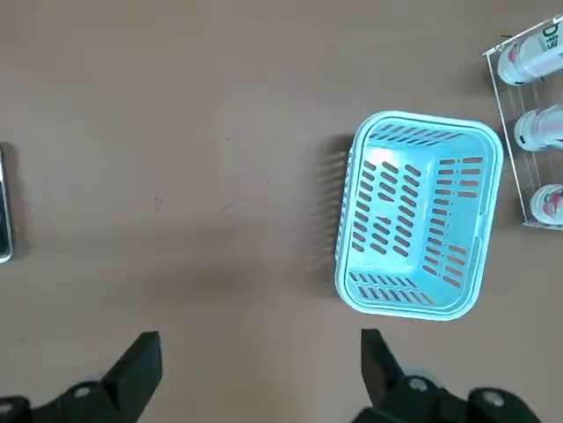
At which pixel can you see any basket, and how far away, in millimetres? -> [414, 224], 604 millimetres
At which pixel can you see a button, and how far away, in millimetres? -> I can't tell, because I don't see any button.
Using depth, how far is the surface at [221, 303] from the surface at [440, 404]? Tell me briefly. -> roughly 557 millimetres
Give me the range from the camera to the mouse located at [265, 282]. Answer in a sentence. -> No mouse in view, so I can't say.
